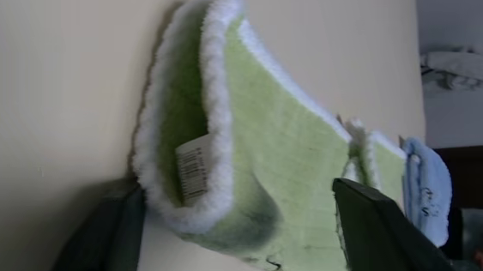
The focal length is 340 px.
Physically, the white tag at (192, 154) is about 2.3 cm in length.
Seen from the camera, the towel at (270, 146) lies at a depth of 18.0 cm.
